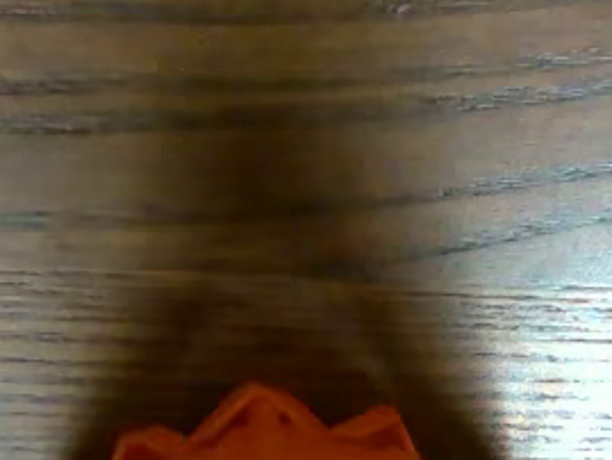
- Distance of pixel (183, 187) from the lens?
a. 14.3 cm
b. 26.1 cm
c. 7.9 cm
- c.
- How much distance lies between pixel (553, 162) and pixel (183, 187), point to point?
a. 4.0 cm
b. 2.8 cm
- a.
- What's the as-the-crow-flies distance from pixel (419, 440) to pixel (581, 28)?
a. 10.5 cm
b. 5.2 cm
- b.
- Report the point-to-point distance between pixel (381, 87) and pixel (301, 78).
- 0.8 cm
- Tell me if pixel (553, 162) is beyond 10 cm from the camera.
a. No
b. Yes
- a.
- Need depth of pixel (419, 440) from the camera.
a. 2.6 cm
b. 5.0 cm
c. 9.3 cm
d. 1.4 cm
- c.
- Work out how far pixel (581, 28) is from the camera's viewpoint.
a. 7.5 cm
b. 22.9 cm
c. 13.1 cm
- a.
